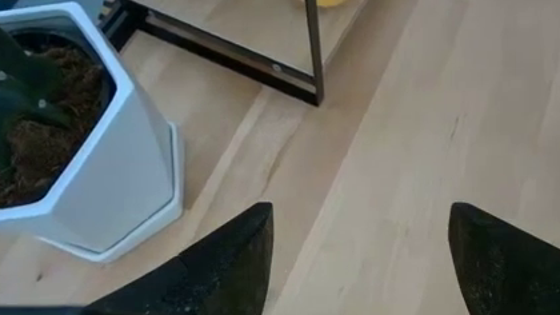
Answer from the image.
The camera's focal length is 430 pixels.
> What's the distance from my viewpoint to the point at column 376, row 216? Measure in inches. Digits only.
13.1
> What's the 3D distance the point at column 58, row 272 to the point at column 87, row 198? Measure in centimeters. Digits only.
13.7
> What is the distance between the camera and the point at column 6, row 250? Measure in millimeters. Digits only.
361
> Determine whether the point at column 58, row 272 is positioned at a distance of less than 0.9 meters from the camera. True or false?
True
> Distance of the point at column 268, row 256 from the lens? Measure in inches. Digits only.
3.9
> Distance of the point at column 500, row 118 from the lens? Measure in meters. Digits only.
0.351
